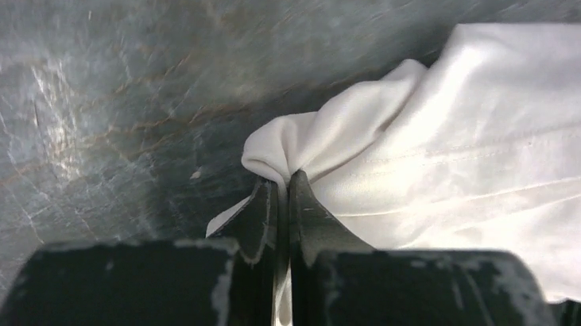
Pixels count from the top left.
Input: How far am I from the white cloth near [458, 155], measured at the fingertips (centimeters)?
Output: Close to 8.6 centimeters.
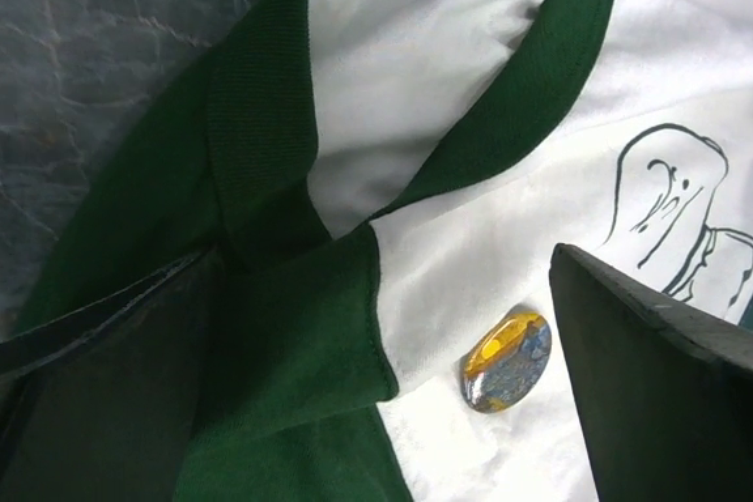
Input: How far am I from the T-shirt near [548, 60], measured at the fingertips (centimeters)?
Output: Close to 8.6 centimeters.
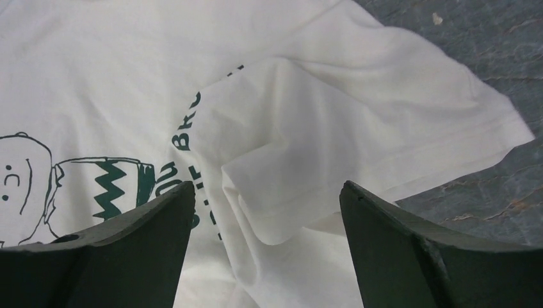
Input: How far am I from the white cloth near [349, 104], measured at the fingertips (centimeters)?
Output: Close to 11.2 centimeters.
